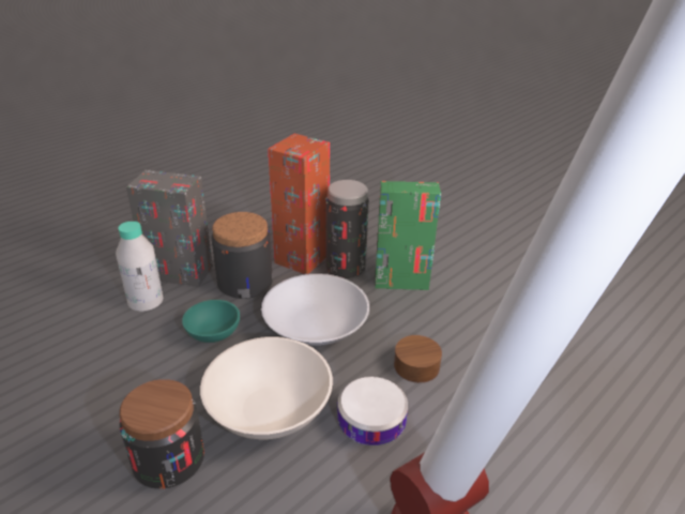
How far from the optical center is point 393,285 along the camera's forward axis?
94.4 centimetres

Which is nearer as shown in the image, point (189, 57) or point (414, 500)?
point (414, 500)

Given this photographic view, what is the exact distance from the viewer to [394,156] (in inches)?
54.10

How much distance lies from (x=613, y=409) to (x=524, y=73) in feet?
4.798

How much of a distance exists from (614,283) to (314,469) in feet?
1.996

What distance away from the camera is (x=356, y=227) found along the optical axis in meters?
0.913

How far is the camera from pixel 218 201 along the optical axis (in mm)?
1180

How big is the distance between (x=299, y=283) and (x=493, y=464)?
1.292 feet

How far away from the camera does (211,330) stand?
33.58 inches

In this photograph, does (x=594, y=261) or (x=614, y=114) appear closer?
(x=614, y=114)

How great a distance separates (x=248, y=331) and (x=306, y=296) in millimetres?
109

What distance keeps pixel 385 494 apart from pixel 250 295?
38.8cm

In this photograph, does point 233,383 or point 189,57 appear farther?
point 189,57

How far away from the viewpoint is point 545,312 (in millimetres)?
337

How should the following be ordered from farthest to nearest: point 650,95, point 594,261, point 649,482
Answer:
point 649,482 > point 594,261 > point 650,95

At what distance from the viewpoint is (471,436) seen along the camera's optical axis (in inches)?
17.26

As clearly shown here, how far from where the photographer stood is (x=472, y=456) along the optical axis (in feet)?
1.494

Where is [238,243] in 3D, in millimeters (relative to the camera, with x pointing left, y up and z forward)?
(154, 20, 861)

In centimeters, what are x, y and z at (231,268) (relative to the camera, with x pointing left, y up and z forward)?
(16.7, -1.7, 88.3)

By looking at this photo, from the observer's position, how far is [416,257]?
2.993 ft

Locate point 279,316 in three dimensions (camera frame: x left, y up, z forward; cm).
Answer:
(9.3, -8.9, 87.1)

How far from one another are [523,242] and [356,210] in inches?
14.21

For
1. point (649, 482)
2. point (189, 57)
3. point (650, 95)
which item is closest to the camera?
point (650, 95)
